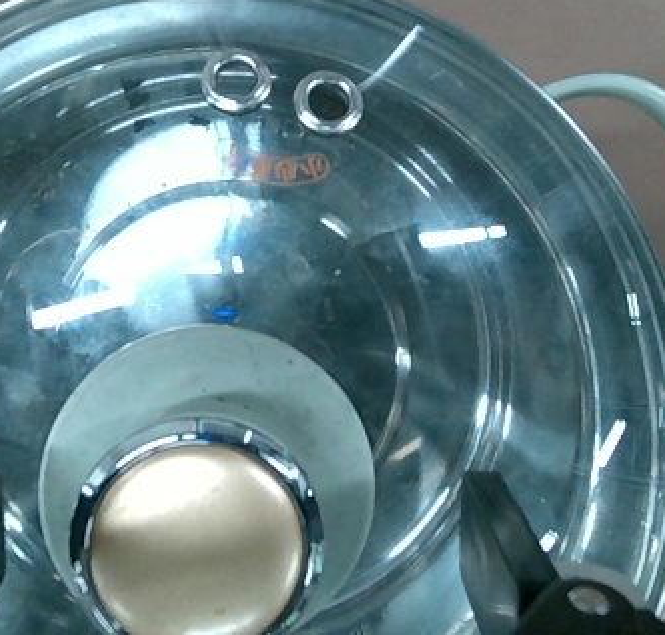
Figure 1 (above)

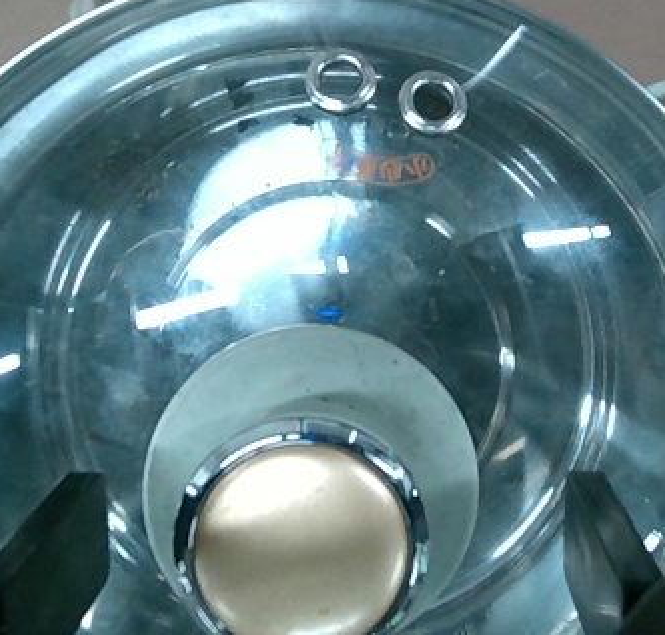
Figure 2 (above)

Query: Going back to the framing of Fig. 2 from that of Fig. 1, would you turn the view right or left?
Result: Left.
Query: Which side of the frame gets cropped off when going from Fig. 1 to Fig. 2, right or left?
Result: Right.
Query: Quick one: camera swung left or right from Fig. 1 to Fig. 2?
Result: Left.
